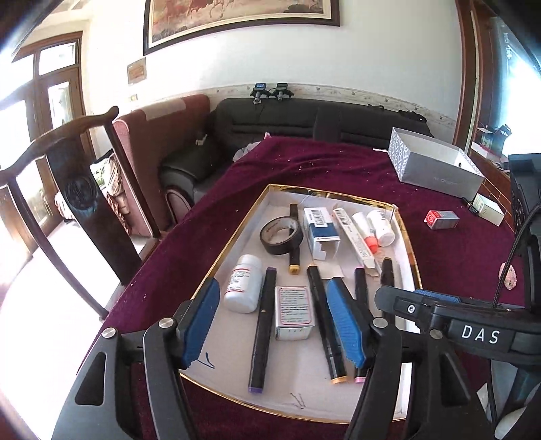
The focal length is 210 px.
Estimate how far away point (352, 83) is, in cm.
127.6
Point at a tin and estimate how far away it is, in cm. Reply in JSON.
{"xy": [294, 313], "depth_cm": 17.5}
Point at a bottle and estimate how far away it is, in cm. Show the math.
Pixel: (243, 283)
Endpoints: (228, 279), (261, 287)
Size in pixels = sqrt((261 - 228)^2 + (287 - 279)^2) = 34 px
Real size: about 3.5 cm
Depth = focal length * real size / size in pixels = 210 * 3.5 / 34 = 21.6 cm
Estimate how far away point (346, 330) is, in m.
0.08
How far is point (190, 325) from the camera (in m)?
0.07
